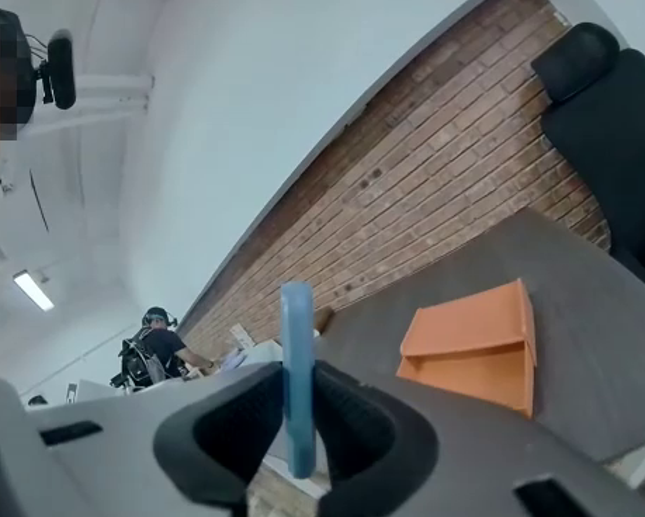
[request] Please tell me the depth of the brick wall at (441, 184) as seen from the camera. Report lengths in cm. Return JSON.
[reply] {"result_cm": 73.2}
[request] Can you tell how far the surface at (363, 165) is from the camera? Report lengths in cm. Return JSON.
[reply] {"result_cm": 83.0}
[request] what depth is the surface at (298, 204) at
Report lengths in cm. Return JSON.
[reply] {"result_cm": 102.8}
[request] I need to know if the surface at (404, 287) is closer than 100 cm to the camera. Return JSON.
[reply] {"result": true}
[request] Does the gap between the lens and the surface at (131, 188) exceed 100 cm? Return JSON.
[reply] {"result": true}
